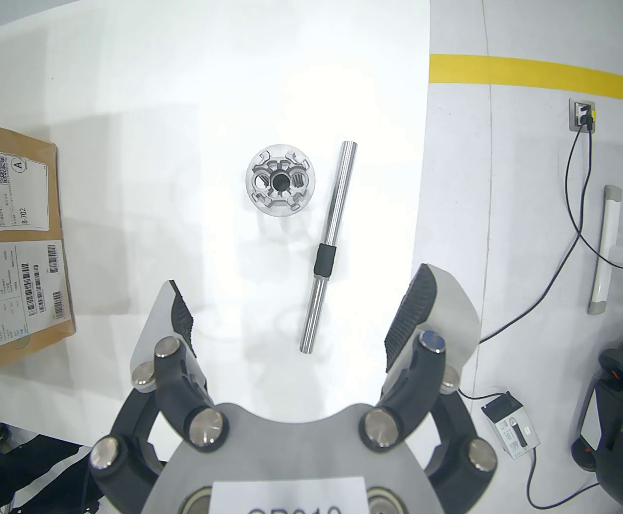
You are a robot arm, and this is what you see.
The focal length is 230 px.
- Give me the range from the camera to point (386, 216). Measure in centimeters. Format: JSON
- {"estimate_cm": 24.9}
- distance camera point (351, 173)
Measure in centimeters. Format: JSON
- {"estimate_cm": 24.4}
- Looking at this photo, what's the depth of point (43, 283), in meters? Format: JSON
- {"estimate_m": 0.253}
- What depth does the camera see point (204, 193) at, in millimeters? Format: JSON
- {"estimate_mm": 255}
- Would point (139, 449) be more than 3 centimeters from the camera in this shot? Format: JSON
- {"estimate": true}
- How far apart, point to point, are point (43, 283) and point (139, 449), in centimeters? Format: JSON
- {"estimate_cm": 31.1}
